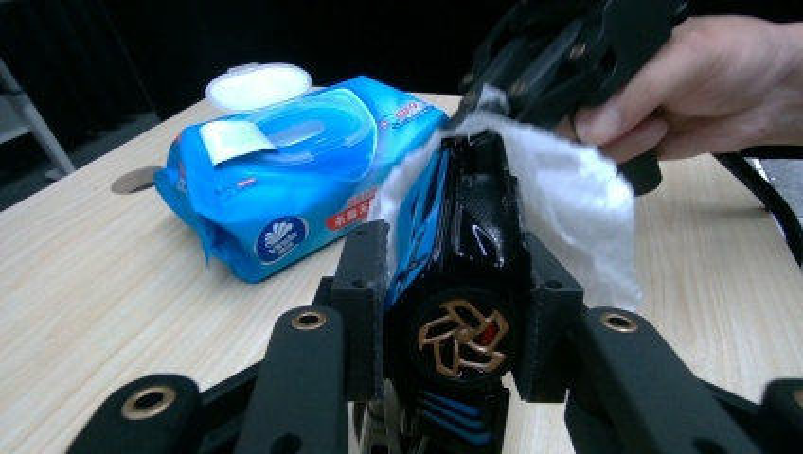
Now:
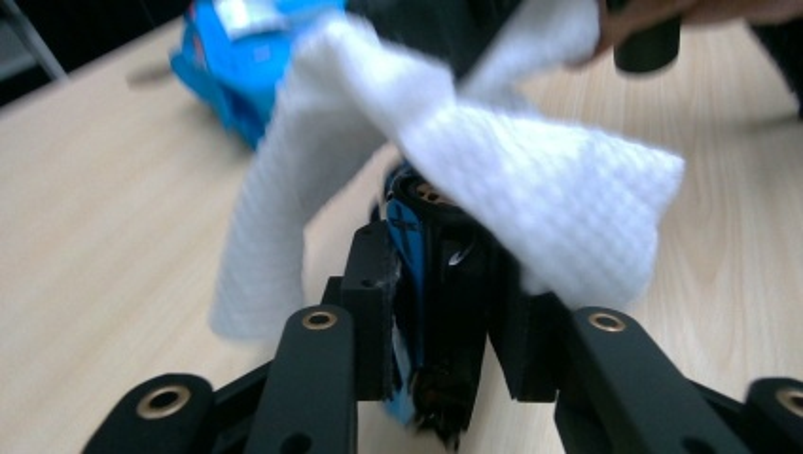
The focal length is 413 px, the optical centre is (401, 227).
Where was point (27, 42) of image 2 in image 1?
[23, 116]
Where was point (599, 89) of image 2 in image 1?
hidden
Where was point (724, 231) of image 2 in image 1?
[722, 363]
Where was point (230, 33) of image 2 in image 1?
[214, 158]
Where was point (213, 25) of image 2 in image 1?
[197, 149]
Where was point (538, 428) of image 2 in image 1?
out of view
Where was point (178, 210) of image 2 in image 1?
[155, 344]
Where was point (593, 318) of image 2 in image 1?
on the gripper
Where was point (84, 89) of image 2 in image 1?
[69, 196]
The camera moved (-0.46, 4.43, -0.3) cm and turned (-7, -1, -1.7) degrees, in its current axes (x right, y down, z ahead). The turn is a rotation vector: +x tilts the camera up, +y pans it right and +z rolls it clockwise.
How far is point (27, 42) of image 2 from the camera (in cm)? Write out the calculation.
Same point in image 1: (23, 116)
Lens distortion: small
Without the rotation = (23, 116) rotated by (7, 1, 1.7) degrees = (24, 50)
Shift in y = 50 - 42 = 8 px, too small to triangulate
Depth ~ 160.7 cm
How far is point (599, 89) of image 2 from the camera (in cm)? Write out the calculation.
Same point in image 1: hidden, so can't triangulate
Depth ~ 31.0 cm
